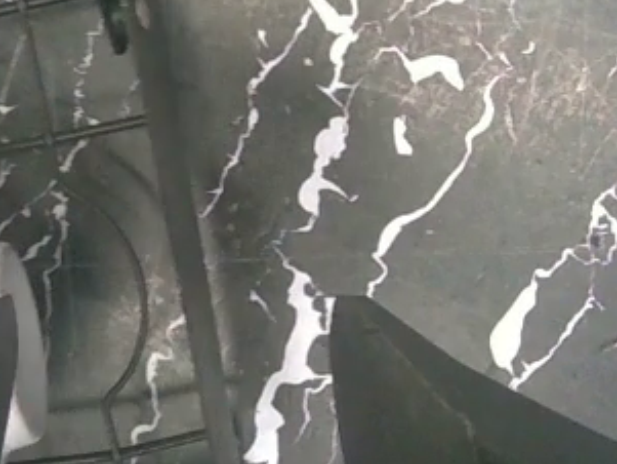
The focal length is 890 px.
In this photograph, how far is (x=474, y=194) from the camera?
25.9 cm

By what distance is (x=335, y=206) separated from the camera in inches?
10.23

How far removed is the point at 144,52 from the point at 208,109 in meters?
0.024

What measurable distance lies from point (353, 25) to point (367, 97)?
0.067 feet

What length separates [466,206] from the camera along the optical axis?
0.854 ft

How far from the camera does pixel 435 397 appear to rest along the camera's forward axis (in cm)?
9.8

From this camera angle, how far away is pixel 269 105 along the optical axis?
0.254 m

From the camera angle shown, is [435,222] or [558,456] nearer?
[558,456]

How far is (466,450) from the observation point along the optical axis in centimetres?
8.4

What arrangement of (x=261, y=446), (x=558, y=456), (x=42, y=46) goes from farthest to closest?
(x=261, y=446), (x=42, y=46), (x=558, y=456)

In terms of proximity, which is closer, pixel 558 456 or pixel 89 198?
pixel 558 456

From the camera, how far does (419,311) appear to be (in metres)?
0.267

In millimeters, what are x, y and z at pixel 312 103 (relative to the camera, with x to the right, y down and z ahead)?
(0, -36, 254)

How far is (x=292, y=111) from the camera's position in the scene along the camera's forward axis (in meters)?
0.254

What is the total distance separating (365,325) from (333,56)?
14.0 centimetres

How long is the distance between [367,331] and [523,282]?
15.2 centimetres

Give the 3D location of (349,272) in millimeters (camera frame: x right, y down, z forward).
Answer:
(11, 11, 264)

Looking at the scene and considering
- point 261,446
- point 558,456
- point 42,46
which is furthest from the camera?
point 261,446

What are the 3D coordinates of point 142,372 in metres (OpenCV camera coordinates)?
(-0.052, 0.043, 0.271)

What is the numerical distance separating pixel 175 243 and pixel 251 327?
3.4 cm

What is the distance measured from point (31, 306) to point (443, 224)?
118 mm

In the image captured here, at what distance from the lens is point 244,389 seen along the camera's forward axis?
0.892ft
